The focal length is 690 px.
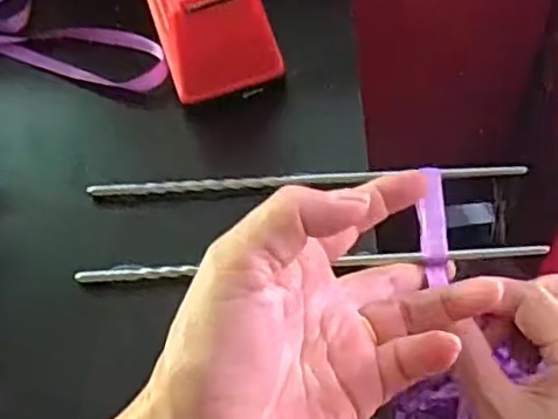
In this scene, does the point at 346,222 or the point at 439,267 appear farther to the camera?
the point at 439,267

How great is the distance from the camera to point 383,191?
29.4 centimetres

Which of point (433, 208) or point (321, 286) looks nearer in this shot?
point (321, 286)

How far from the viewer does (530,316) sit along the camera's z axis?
29.3 centimetres

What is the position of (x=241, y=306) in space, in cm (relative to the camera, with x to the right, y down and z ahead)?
(-1.2, 3.1, 22.0)

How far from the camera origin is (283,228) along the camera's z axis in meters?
0.228

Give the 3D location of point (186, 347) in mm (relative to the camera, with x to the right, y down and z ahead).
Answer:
(-29, 43, 215)

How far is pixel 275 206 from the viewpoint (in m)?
0.228

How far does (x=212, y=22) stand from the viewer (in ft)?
1.135

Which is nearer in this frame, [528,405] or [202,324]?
[202,324]

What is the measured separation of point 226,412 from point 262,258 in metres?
0.050

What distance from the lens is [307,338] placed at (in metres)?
0.261

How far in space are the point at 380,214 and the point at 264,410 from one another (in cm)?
10.5

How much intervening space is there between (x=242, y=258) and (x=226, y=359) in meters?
0.033

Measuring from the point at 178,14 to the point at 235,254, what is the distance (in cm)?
16.6

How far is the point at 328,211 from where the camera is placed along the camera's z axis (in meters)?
0.232

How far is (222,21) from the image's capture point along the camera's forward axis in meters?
0.347

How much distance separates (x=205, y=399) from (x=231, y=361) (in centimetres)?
1.4

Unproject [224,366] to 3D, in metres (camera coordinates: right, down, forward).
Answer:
(-0.017, 0.049, 0.214)

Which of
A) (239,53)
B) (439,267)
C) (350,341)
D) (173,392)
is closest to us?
(173,392)

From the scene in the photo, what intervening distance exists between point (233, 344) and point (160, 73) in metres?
0.222

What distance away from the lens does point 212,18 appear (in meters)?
0.344

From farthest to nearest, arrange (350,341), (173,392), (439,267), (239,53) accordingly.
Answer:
(239,53), (439,267), (350,341), (173,392)
